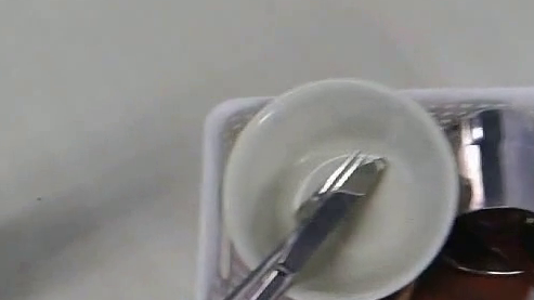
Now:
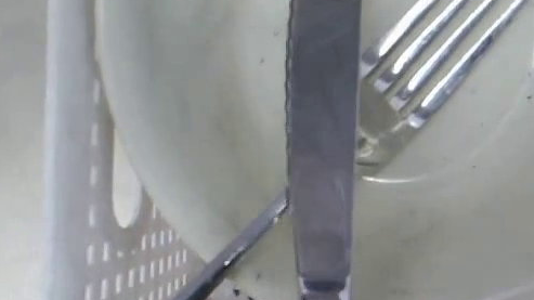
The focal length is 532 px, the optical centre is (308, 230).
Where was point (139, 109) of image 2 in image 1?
[233, 217]
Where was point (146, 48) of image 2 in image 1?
[237, 194]
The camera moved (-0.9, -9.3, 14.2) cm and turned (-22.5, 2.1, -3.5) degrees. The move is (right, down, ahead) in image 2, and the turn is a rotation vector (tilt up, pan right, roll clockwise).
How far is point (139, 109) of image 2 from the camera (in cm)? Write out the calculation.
In image 1: (233, 217)
Lens distortion: small
Without the rotation = (233, 217) rotated by (22.5, -2.1, 3.5) degrees = (213, -12)
Parallax in y = -12 − 109 = -121 px
Pixels from centre = -12 − 230 = -242 px
Depth = (focal length × move down − pixels from centre × move ahead) ÷ parallax = (532 × (-9.3) − (-242) × 14.2) ÷ (-121) = (-4947.6 − (-3436.4)) ÷ (-121) = -1511.2 ÷ (-121) = 12.5 cm
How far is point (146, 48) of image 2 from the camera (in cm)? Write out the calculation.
In image 1: (237, 194)
Lens distortion: small
Without the rotation = (237, 194) rotated by (22.5, -2.1, 3.5) degrees = (217, -40)
Parallax in y = -40 − 48 = -88 px
Pixels from centre = -40 − 230 = -270 px
Depth = (focal length × move down − pixels from centre × move ahead) ÷ parallax = (532 × (-9.3) − (-270) × 14.2) ÷ (-88) = (-4947.6 − (-3834)) ÷ (-88) = -1113.6 ÷ (-88) = 12.7 cm
